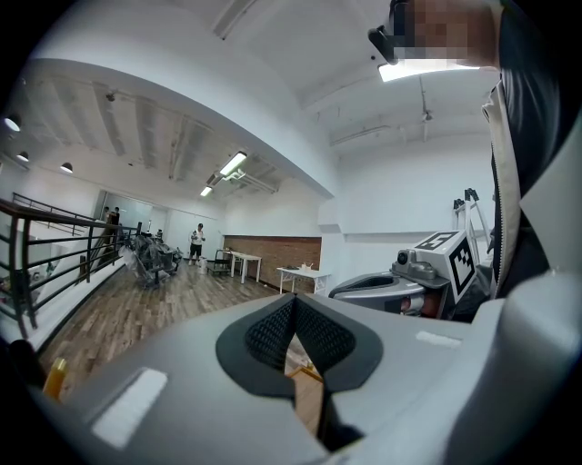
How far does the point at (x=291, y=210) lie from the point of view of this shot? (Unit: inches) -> Roughly 135.6 inches.
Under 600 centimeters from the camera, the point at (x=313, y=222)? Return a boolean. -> true
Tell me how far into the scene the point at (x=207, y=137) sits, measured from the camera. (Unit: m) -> Depth: 2.555 meters.
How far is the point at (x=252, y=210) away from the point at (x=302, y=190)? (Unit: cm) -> About 216.5 centimeters.
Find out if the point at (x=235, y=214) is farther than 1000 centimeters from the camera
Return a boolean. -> false
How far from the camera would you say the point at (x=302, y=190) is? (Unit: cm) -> Around 332.7 centimeters.
